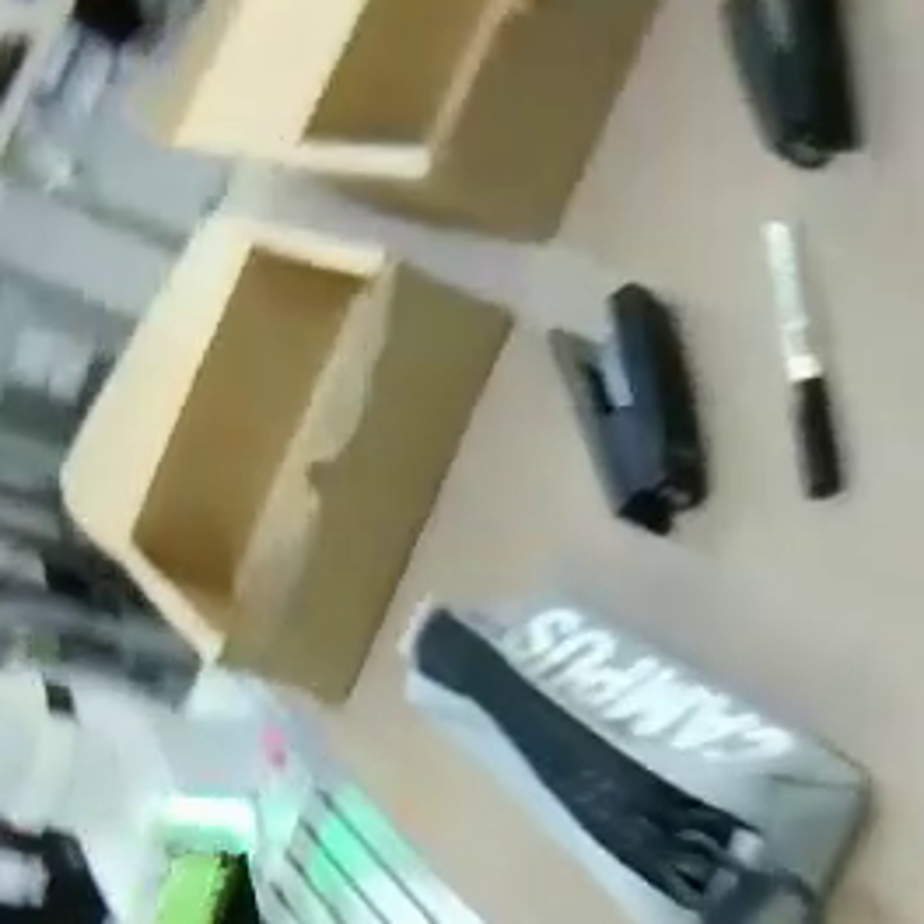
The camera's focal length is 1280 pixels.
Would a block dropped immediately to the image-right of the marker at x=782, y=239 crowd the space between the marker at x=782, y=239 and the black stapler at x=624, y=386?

no

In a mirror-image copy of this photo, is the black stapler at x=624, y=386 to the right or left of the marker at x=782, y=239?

right

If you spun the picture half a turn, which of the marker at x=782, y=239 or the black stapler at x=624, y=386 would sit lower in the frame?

the marker

